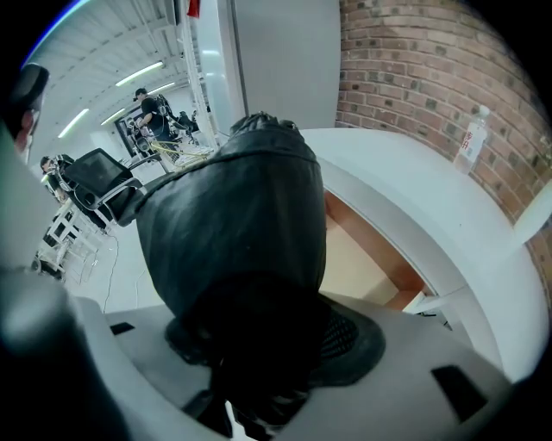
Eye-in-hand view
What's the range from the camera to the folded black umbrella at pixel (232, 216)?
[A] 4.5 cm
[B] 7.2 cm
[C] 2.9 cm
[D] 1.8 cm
B
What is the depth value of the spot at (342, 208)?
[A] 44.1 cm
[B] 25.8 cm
B
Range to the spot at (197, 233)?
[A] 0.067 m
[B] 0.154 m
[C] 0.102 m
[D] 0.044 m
A
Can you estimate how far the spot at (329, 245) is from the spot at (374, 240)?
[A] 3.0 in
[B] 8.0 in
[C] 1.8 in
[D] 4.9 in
D
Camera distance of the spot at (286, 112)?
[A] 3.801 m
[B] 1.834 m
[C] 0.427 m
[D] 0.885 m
C
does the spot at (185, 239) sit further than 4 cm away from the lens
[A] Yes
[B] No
A
